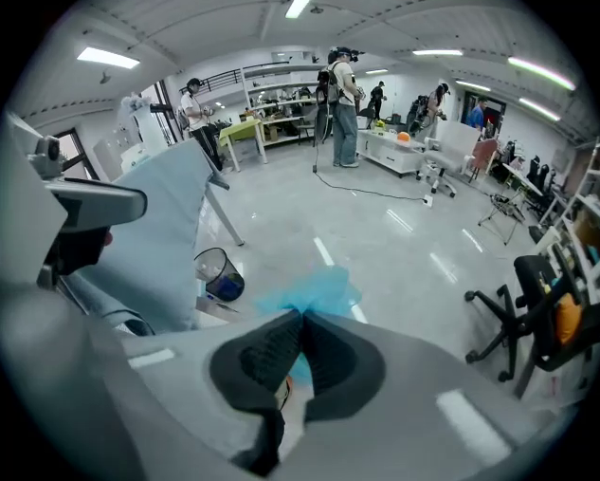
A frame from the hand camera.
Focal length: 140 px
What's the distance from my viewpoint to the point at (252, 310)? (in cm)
74.5 cm
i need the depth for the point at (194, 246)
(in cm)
40.2 cm
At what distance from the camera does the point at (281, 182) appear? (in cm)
173.4 cm
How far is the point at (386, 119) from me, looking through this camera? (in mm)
4280 mm
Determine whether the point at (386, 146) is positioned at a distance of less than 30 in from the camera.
no
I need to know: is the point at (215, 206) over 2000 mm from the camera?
no
